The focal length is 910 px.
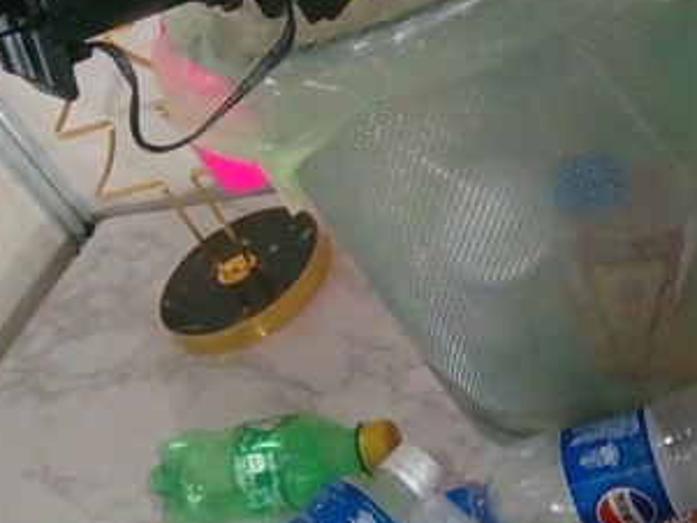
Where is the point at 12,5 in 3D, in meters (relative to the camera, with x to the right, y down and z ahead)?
(-0.100, -0.075, 0.273)

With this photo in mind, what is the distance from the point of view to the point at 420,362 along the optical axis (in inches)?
24.09

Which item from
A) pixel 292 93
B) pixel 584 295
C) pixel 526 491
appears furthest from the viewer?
pixel 526 491

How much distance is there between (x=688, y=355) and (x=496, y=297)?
10.1 cm

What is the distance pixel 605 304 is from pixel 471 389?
0.348 feet

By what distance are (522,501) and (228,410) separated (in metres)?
0.281

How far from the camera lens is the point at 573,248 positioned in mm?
388

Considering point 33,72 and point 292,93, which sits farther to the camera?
point 292,93

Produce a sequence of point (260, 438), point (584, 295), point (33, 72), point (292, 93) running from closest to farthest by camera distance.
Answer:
point (33, 72)
point (292, 93)
point (584, 295)
point (260, 438)

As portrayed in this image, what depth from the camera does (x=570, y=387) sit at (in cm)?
45.1

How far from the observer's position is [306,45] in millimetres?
330

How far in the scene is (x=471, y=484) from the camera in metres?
0.470

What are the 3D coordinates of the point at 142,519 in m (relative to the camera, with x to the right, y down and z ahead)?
(-0.144, 0.180, 0.614)

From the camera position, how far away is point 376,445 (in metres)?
0.511

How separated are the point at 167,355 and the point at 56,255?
0.349 meters

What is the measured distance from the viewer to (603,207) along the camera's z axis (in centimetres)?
37.4

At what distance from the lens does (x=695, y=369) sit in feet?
1.459

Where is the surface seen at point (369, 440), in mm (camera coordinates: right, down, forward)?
(12, 103, 514)

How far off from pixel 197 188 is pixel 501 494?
1.852 ft

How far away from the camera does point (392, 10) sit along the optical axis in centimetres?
31.7

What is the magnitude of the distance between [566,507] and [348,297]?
30.4 centimetres

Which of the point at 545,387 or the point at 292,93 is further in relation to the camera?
the point at 545,387

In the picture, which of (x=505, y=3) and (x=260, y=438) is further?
(x=260, y=438)
